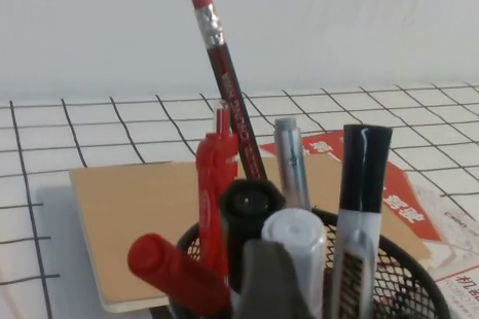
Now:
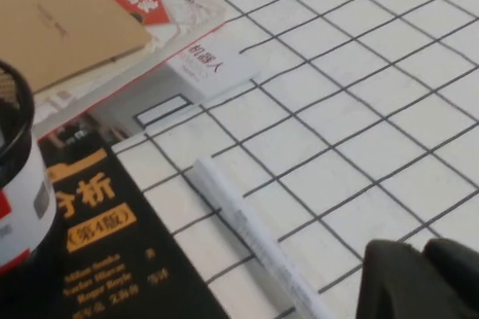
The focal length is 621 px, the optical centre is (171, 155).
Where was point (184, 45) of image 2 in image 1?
[453, 272]
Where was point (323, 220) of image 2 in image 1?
out of view
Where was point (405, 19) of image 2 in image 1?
out of view
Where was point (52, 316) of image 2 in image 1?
out of view
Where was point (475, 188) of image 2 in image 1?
out of view
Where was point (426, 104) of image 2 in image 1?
out of view
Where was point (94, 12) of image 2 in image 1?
hidden
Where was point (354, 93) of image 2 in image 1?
out of view
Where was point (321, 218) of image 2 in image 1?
out of view
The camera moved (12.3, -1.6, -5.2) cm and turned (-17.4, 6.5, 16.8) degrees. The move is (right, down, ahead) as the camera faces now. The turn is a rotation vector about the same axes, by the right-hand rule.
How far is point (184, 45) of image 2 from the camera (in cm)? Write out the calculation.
Same point in image 1: (453, 272)
Lens distortion: small
With the camera's turn undone = (453, 272) rotated by (17.4, -6.5, -16.8) degrees = (368, 10)
Disparity in x = 368 - 184 = 184 px
Pixels from centre = 368 - 171 = 197 px
Depth = (focal length * move right - pixels from centre * move ahead) / disparity = (621 * 12.3 - 197 * (-5.2)) / 184 = (7638.3 - (-1024.4)) / 184 = 8662.7 / 184 = 47.1 cm
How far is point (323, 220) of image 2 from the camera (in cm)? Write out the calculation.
Same point in image 1: out of view, so can't triangulate
Depth by eye ~ 36.0 cm
